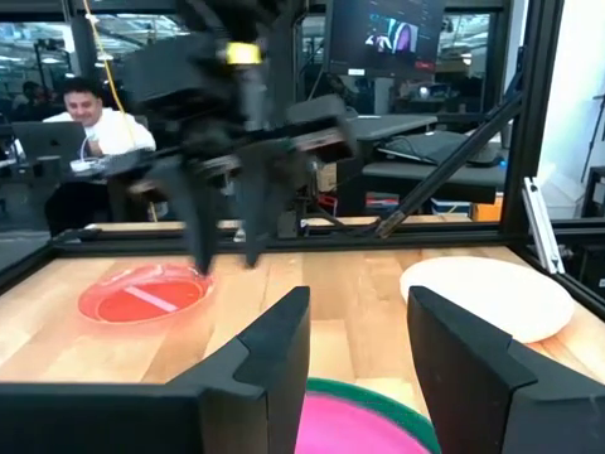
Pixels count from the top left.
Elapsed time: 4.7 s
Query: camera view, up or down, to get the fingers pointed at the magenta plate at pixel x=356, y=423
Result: down
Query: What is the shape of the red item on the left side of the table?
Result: Round
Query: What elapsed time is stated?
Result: 4.7 seconds
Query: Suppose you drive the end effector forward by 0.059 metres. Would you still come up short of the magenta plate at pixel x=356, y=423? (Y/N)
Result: Y
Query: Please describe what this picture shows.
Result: A robot gripper is positioned above a wooden table holding several colourful round dishes, with another blurred robotic arm ahead and a person seated near a laptop in the background.
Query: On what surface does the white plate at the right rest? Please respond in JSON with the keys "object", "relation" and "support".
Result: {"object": "white plate", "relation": "on", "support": "wooden tabletop"}
